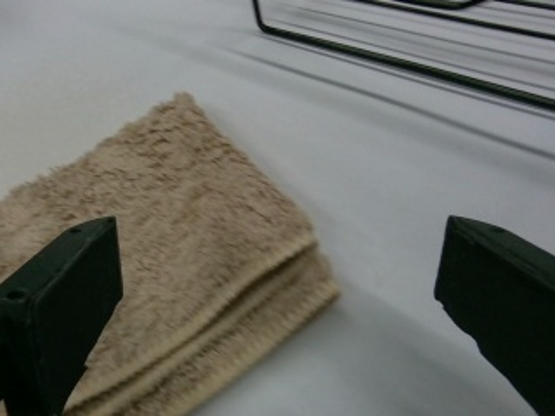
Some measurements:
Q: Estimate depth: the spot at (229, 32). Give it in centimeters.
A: Close to 25.3 centimeters.
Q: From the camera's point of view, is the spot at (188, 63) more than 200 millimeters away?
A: Yes
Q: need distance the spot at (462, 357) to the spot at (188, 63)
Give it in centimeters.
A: Close to 21.7 centimeters.
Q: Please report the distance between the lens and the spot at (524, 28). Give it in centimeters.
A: Around 21.1 centimeters.
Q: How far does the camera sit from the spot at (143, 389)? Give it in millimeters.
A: It's about 128 millimeters away.
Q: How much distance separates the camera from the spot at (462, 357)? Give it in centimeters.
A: Depth: 12.7 centimeters.
